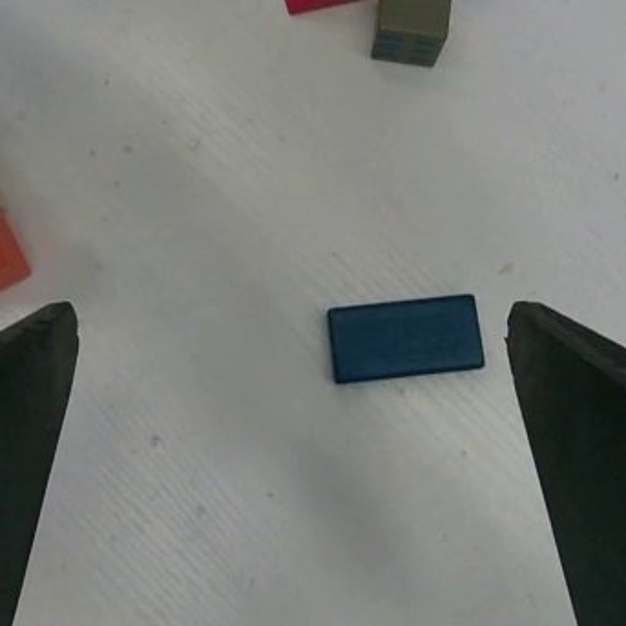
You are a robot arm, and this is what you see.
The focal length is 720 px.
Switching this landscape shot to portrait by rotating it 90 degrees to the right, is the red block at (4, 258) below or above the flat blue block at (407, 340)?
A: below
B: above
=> B
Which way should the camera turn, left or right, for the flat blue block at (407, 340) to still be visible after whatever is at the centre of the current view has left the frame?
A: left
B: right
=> B
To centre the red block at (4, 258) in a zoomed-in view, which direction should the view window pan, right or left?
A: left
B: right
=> A
